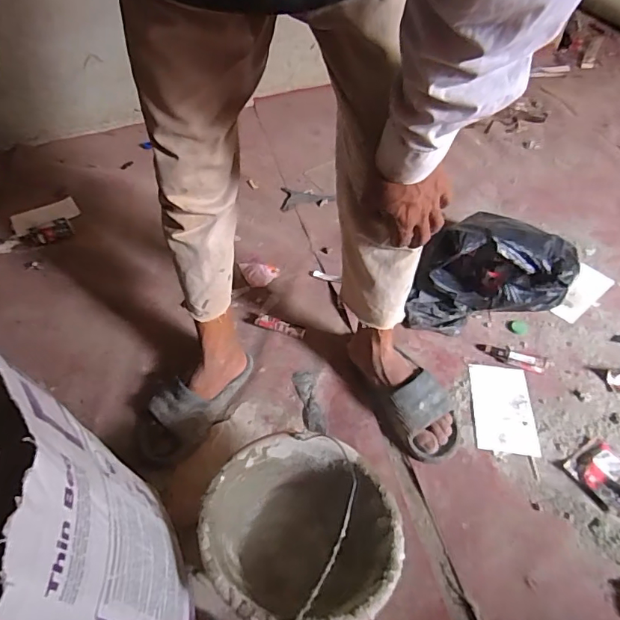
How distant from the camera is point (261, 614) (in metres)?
0.583

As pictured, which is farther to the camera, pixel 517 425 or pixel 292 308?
pixel 292 308

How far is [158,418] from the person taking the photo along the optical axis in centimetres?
86.2

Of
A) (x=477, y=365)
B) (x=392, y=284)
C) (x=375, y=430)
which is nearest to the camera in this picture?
(x=392, y=284)

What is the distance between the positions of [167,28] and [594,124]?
5.110 ft

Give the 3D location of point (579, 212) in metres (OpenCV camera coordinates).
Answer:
(0.709, -0.269, 1.324)

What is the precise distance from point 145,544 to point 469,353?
726 mm

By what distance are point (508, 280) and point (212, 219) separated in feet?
2.137

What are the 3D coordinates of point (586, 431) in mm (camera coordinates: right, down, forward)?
(489, 213, 928)

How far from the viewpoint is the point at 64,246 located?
1.254m

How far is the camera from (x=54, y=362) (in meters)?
1.022

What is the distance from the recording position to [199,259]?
745 millimetres

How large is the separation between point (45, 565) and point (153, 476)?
19.05 inches

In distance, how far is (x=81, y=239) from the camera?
4.188ft

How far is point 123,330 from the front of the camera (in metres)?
1.059

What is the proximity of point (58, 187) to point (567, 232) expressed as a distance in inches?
57.13

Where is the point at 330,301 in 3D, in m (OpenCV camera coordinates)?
(0.041, -0.026, 1.123)

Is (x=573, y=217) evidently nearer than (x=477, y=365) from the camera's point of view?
No

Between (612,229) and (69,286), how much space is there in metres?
1.411

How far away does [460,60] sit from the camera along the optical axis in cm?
37.0

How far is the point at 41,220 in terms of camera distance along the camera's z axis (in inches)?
49.95

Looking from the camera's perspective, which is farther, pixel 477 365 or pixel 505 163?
pixel 505 163

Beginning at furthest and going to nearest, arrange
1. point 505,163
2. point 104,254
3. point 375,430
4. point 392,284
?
point 505,163
point 104,254
point 375,430
point 392,284
